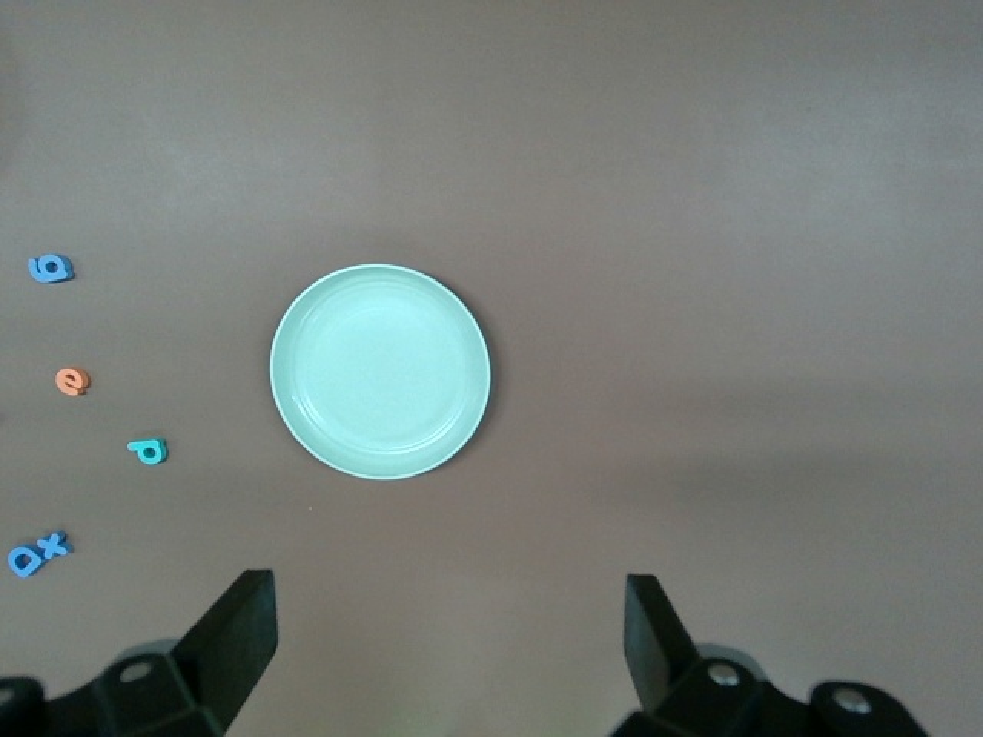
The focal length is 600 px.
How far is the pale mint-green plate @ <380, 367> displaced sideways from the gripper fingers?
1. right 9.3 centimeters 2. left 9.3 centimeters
2.

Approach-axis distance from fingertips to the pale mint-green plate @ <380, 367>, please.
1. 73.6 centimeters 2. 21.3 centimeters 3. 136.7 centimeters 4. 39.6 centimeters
4.

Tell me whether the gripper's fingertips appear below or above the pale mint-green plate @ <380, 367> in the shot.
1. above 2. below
2.

